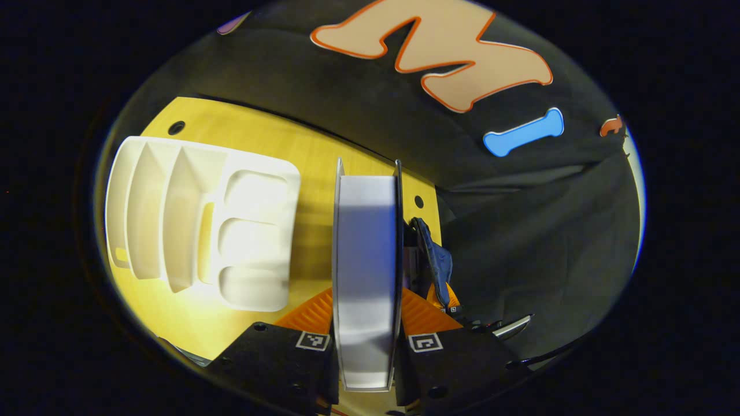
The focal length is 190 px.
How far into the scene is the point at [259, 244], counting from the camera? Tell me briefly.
About 8.4 inches.

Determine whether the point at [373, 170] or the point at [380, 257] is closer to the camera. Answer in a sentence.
The point at [380, 257] is in front.

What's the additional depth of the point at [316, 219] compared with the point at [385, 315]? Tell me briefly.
13.6 inches.

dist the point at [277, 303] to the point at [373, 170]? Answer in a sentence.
It comes to 20.2 inches.

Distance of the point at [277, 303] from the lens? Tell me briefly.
8.1 inches, roughly.

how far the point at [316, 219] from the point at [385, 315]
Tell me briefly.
Around 14.8 inches.

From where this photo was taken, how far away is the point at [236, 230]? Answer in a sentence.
It's 7.8 inches away.

